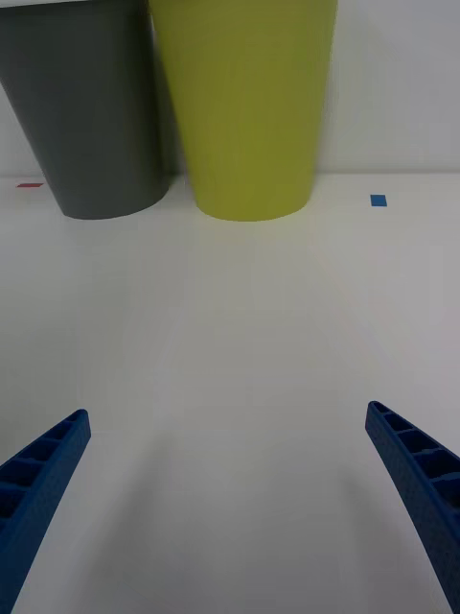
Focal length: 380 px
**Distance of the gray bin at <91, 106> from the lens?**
Looks like 42.9 centimeters.

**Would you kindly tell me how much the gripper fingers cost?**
I'm sorry, but I can't tell their price from a photo.

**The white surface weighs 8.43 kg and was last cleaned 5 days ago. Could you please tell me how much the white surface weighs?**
8.43 kg

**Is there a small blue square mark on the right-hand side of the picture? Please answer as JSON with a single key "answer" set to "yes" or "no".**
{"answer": "yes"}

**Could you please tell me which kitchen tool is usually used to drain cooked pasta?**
A colander

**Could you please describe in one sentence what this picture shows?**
A dark gray container and a yellow-green container stand side by side on a white surface, with two dark blue gripper fingers reaching in from the lower corners.

